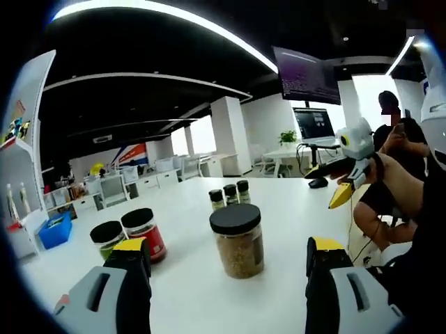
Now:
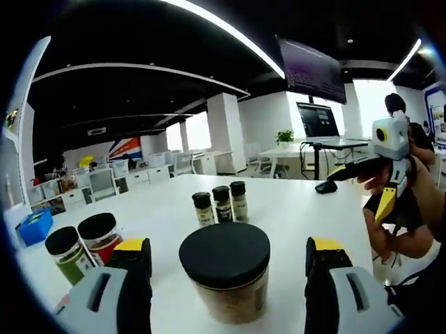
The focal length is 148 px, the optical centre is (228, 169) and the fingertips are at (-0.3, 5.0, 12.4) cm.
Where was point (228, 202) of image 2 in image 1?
[236, 196]
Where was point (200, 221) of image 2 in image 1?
[215, 210]
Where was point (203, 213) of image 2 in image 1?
[217, 205]
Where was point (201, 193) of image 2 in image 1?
[215, 190]
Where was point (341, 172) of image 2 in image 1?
[315, 172]
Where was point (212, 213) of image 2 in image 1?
[224, 205]
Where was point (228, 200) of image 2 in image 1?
[235, 195]
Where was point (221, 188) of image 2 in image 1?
[229, 186]
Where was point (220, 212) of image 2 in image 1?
[230, 204]
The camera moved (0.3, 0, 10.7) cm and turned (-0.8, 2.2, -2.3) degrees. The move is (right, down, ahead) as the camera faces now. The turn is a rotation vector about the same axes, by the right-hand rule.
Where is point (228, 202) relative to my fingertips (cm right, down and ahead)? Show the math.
Same point in image 1: (236, 196)
Lens distortion: small
Corrected for the turn = (236, 196) rotated by (0.8, -2.2, 2.3) degrees = (229, 194)
Parallax in y = 194 - 202 = -8 px, too small to triangulate
Depth by eye ≈ 34.4 cm
Right of the camera ≈ 0.2 cm
Down from the camera ≈ 7.7 cm
Offset = (right, down, depth) - fingertips = (0.2, 7.7, 34.4) - (-0.3, 5.0, 12.4) = (0.5, 2.7, 22.0) cm
Between the fingers? no
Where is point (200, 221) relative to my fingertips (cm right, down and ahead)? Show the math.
Same point in image 1: (215, 210)
Lens distortion: too large to triangulate
Depth by eye ≈ 31.4 cm
Right of the camera ≈ -6.3 cm
Down from the camera ≈ 11.7 cm
Offset = (right, down, depth) - fingertips = (-6.3, 11.7, 31.4) - (-0.3, 5.0, 12.4) = (-6.0, 6.7, 19.0) cm
Between the fingers? no
